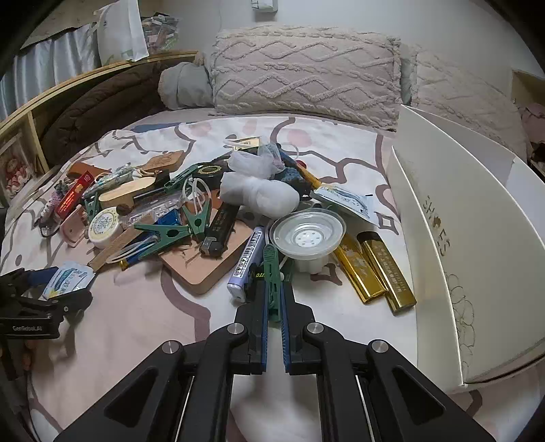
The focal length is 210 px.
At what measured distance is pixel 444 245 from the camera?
0.374ft

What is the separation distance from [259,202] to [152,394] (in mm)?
143

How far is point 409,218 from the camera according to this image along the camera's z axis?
0.594ft

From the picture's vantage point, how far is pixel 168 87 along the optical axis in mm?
633

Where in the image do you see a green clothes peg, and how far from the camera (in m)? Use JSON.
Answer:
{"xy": [272, 275], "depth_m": 0.139}

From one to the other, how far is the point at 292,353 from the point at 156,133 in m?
0.561

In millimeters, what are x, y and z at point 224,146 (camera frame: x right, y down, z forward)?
(-74, -132, 290)

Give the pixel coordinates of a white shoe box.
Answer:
[460, 244]

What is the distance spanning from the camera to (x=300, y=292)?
151mm

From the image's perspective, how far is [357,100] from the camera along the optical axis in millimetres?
523

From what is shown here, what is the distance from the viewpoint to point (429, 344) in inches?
3.83

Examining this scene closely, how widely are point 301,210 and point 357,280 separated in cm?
7.1

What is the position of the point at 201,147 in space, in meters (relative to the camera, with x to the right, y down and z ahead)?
(-0.138, -0.166, 0.359)

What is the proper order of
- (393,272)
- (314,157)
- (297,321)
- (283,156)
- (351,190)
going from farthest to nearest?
(314,157), (351,190), (283,156), (393,272), (297,321)

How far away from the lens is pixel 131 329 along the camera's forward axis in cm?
12.3

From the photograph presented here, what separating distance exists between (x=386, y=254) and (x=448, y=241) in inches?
2.35

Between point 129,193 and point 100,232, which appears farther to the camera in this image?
point 129,193

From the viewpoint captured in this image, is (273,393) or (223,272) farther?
(223,272)

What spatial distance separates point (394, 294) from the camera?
0.444 feet
